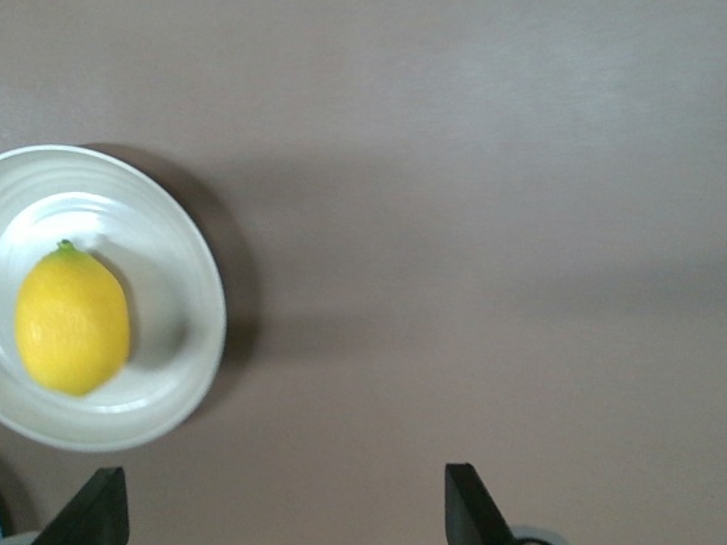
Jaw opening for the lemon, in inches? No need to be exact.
3
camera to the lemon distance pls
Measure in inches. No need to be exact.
12
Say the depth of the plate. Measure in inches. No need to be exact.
14
